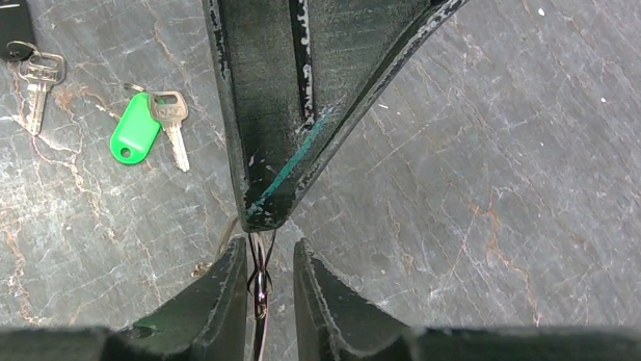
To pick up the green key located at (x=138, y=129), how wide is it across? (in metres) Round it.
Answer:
Best guess: 0.02 metres.
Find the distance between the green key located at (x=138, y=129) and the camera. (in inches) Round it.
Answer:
11 inches, roughly.
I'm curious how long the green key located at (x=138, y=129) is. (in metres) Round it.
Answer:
Roughly 0.04 metres.
